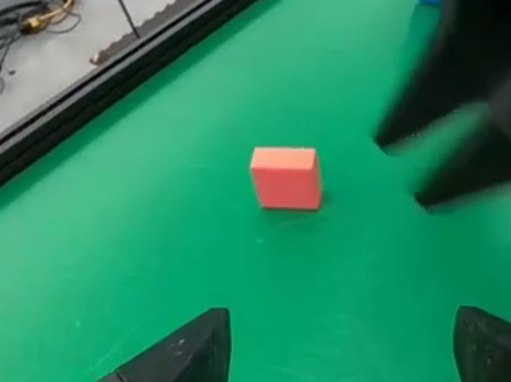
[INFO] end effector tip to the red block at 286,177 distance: 14.8 centimetres
